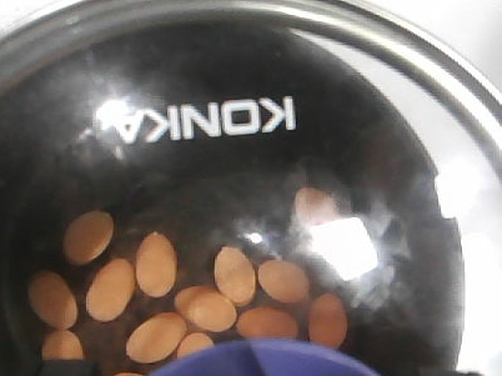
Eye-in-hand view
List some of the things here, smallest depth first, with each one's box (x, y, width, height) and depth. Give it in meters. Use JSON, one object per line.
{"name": "brown bean", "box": [27, 271, 50, 59], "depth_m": 0.256}
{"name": "brown bean", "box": [62, 211, 52, 54], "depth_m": 0.256}
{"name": "brown bean", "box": [41, 330, 43, 30], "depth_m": 0.258}
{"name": "brown bean", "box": [86, 259, 49, 63], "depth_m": 0.259}
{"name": "brown bean", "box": [136, 232, 41, 65], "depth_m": 0.260}
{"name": "brown bean", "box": [293, 187, 47, 39], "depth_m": 0.261}
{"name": "brown bean", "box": [126, 312, 60, 52], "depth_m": 0.262}
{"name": "brown bean", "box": [174, 286, 38, 31], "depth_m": 0.263}
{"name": "brown bean", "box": [181, 290, 55, 42], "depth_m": 0.264}
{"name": "brown bean", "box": [214, 246, 42, 60], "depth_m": 0.264}
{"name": "brown bean", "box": [176, 332, 38, 27], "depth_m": 0.264}
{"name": "brown bean", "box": [258, 260, 52, 44], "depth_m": 0.265}
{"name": "brown bean", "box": [308, 292, 40, 57], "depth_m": 0.265}
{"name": "brown bean", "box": [236, 306, 62, 33], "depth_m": 0.267}

